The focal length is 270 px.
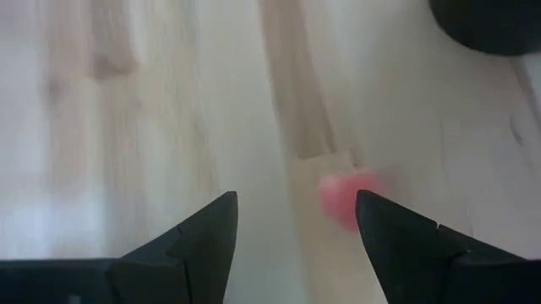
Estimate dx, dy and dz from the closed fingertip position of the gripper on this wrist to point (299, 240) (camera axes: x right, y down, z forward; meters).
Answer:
(0.005, 0.030, 0.044)

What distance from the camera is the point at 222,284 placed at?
0.275ft

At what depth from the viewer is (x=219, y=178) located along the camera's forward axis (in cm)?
16.8

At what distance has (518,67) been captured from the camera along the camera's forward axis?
0.14 m

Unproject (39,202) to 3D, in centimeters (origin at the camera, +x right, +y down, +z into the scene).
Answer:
(-16.9, 3.6, 19.7)

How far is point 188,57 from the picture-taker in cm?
18.4

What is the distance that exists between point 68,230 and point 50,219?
0.02 metres

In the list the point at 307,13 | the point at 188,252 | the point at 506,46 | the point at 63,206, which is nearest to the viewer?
the point at 188,252

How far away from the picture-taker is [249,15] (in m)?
0.18

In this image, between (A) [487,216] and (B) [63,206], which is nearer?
(A) [487,216]

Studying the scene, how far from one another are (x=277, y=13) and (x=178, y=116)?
0.301ft

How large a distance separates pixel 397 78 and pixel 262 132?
8.2 cm

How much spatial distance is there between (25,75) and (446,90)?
0.30 metres

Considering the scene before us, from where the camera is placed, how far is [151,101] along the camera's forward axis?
0.19 metres

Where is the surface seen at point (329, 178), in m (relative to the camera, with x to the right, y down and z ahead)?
(0.032, 0.014, 0.153)

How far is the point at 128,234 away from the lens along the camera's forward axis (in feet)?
0.58

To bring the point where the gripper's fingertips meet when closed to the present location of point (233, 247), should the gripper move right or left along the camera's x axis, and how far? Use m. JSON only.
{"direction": "left", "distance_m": 0.024}

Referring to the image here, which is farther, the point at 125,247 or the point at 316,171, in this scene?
the point at 125,247

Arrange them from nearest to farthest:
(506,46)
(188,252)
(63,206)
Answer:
(188,252)
(506,46)
(63,206)

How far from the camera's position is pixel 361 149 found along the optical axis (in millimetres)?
152

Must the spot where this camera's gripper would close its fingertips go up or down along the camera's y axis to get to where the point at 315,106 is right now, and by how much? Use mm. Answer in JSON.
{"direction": "up", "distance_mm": 46}

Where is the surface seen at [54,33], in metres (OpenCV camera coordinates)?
(-0.172, -0.095, 0.215)

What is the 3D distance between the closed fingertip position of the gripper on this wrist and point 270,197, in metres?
0.05

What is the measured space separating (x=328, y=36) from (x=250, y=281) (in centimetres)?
15.1

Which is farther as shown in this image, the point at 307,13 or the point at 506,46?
the point at 307,13

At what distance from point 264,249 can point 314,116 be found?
82mm

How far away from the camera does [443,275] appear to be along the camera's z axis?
0.06 m
